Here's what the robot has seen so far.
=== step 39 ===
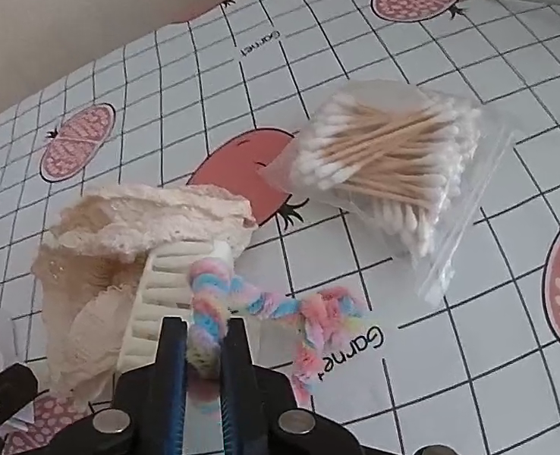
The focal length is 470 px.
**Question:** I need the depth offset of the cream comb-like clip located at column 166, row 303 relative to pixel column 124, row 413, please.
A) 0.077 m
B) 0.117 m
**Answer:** A) 0.077 m

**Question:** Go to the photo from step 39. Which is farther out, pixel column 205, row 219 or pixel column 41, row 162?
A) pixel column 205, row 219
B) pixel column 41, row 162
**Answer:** B) pixel column 41, row 162

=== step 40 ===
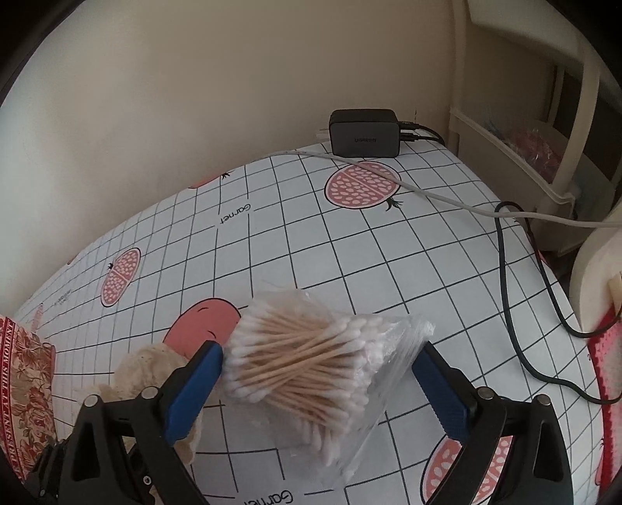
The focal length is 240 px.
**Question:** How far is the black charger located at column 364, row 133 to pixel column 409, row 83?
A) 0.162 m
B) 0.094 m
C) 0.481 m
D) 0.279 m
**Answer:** A) 0.162 m

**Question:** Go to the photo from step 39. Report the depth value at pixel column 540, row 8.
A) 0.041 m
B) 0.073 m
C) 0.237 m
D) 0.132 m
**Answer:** C) 0.237 m

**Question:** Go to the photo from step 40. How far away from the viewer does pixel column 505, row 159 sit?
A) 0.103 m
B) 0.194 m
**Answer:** B) 0.194 m

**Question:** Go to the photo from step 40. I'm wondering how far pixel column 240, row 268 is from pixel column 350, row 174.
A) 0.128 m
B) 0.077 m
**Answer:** A) 0.128 m

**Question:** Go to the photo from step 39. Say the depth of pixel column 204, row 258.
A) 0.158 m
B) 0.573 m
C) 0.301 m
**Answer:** A) 0.158 m

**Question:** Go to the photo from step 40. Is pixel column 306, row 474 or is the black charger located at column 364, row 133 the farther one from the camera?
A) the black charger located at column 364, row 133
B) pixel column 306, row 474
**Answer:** A) the black charger located at column 364, row 133

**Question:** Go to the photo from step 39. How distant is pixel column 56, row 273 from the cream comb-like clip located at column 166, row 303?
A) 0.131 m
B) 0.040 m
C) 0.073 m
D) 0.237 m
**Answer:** C) 0.073 m

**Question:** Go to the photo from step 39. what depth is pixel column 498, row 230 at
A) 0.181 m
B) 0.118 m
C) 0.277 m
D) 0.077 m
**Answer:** A) 0.181 m

